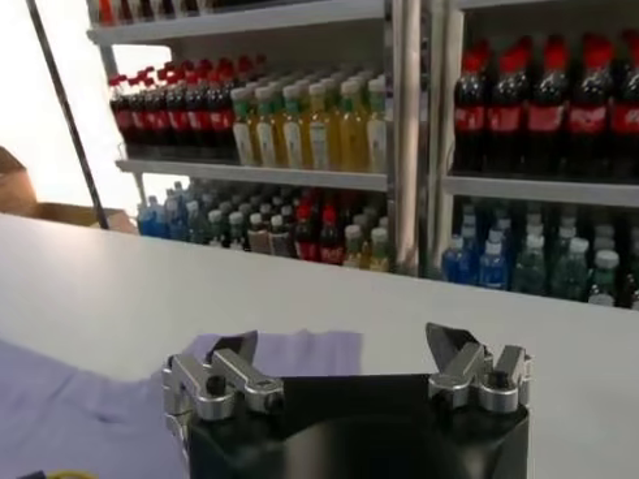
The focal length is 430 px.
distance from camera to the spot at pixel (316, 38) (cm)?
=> 123.7 centimetres
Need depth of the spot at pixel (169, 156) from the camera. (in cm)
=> 126.2 centimetres
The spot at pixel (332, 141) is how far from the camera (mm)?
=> 1019 millimetres
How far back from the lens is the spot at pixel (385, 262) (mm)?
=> 1078 millimetres
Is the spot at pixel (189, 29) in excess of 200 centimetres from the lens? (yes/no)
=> No
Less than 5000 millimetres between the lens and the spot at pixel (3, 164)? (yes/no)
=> Yes
